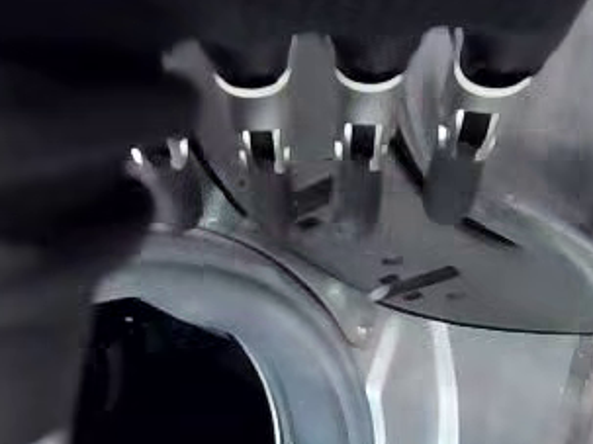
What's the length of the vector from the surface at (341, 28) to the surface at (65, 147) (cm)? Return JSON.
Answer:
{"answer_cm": 4.0}
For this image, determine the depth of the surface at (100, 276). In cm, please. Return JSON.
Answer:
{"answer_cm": 6.7}
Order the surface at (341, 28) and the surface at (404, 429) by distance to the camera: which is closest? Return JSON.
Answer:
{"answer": "surface at (341, 28)"}
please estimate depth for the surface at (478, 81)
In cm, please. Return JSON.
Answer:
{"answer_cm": 12.9}
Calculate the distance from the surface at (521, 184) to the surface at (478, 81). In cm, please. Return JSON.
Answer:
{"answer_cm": 8.7}
